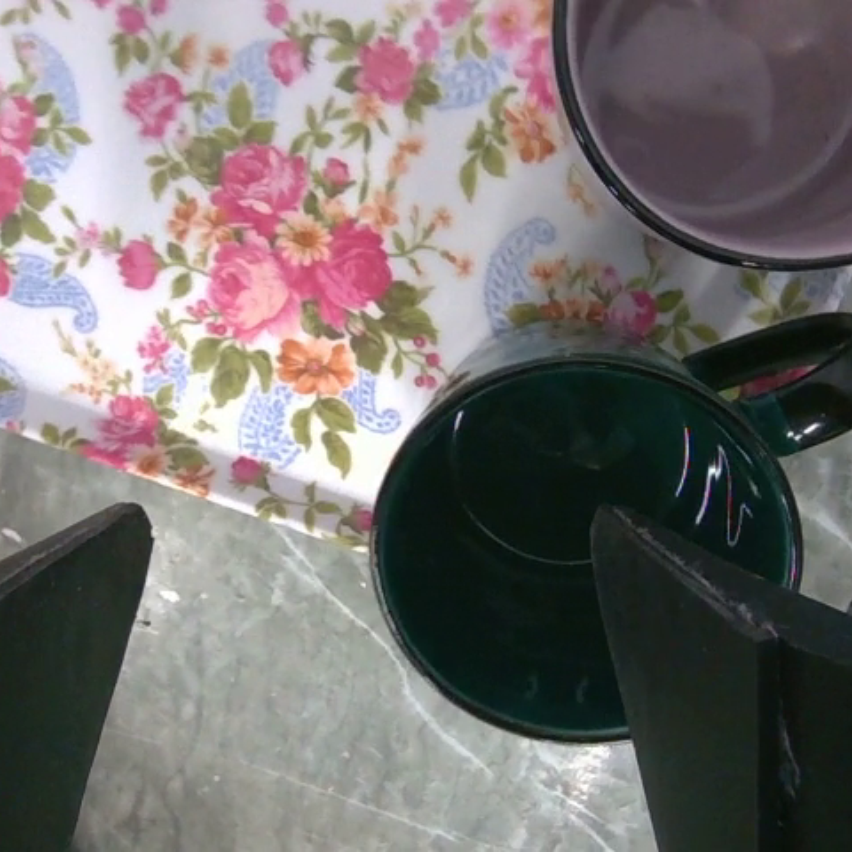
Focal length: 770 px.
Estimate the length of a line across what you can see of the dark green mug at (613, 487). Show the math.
Physical size ≈ 12.9 cm
Edge pixels: (414, 662), (810, 316)
Size in pixels = √((810 − 414)² + (662 − 316)²) = 526 px
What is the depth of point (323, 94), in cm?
22.7
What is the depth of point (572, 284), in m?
0.229
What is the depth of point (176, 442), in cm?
26.4
